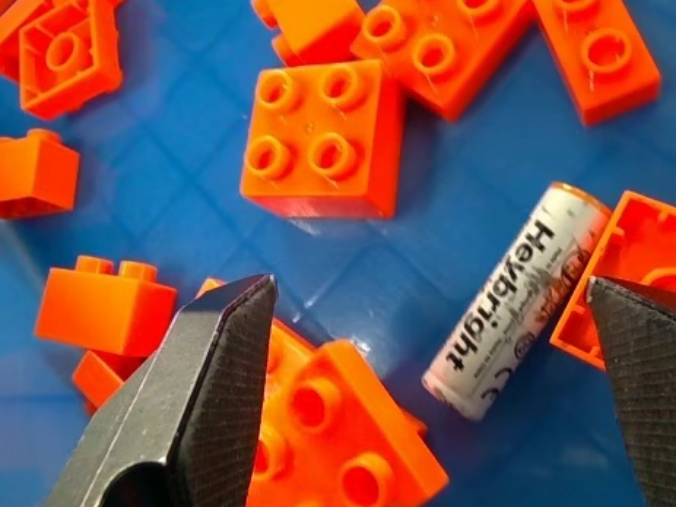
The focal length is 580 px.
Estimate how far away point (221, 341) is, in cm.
7.4
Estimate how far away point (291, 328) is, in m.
0.145
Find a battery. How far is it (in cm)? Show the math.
Location: (539, 268)
Edges: (449, 404), (588, 195)
Span in pixels = √((588 − 449)² + (404 − 195)²) = 251 px
True span ≈ 5.1 cm
Distance = focal length × true span ÷ span in pixels = 580 × 5.1 ÷ 251 = 11.8 cm
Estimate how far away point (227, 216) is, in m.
0.163
